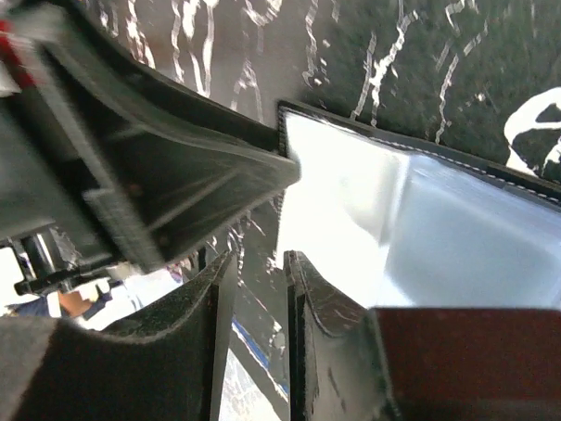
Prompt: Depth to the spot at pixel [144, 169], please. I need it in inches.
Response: 5.7

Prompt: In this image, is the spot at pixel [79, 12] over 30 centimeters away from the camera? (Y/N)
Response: N.

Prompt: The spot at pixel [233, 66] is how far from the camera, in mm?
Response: 216

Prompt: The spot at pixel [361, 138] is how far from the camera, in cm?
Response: 15.3

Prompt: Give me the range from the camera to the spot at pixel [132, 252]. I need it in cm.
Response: 15.0

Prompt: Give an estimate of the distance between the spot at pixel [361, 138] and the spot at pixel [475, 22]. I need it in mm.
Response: 57

